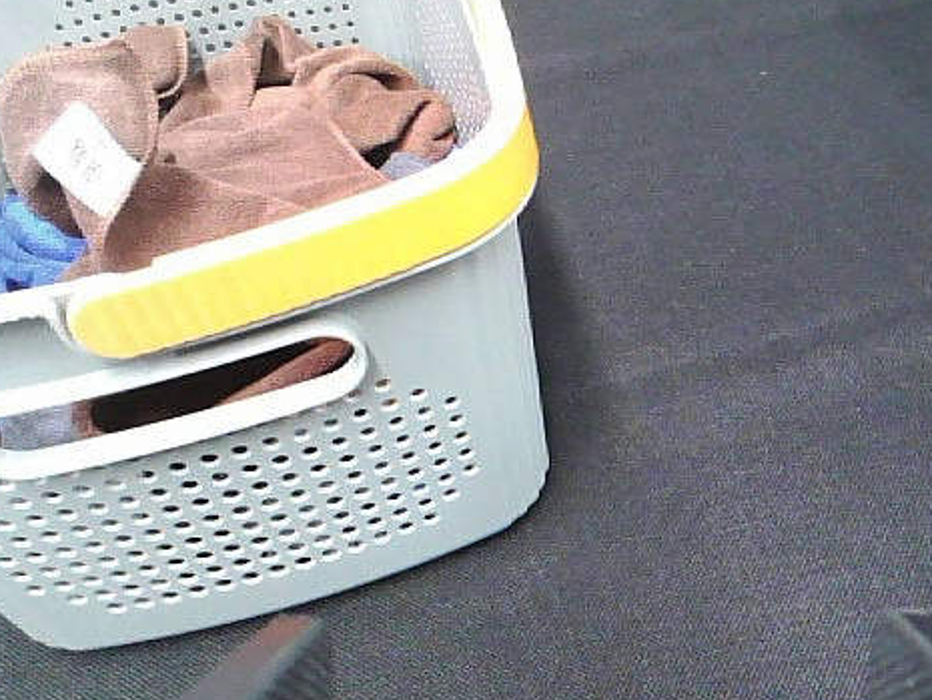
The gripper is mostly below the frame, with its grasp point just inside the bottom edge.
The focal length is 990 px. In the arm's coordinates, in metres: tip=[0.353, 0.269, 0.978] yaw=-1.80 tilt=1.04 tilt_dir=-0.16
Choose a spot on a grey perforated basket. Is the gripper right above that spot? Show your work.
Grey perforated basket: at (239, 518)
Where the gripper would land: below the image
Gap right in the image ≈ -0.143 m
Gap up in the image ≈ 0.147 m
Image right, in the arm's axes = (cos(yaw), sin(yaw)) = (cos(-1.80), sin(-1.80)) = (-0.227, -0.974)
Image up, in the arm's axes = (-sin(yaw), cos(yaw)) = (0.974, -0.227)
Move = gap right · image right + gap up · image up = -0.143 · (-0.227, -0.974) + 0.147 · (0.974, -0.227) = (0.176, 0.106) m
New position = tip + move = (0.353, 0.269) + (0.176, 0.106) = (0.529, 0.375) m
Distance to move = √(0.176² + 0.106²) = 0.205 m
Lined up (within 0.02 m)? 0.205 ≥ 0.02, so no
